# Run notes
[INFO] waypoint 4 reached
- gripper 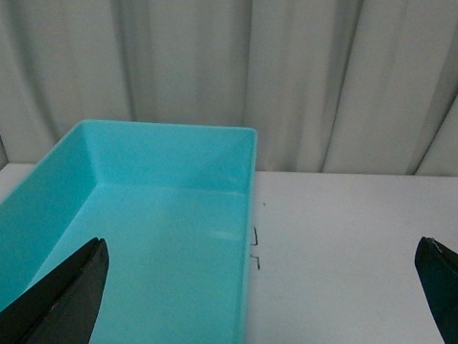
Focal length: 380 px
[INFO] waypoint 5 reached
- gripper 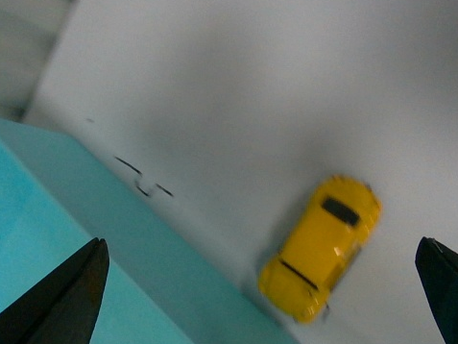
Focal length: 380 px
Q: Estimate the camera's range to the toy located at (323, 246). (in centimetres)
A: 24.2
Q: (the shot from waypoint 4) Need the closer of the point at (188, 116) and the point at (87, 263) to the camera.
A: point at (87, 263)
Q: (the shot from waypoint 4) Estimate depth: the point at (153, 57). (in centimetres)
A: 49.5
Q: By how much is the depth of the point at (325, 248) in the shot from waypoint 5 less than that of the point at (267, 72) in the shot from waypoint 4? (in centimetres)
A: 26.2
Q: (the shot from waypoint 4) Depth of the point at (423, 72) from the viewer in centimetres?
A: 49.1
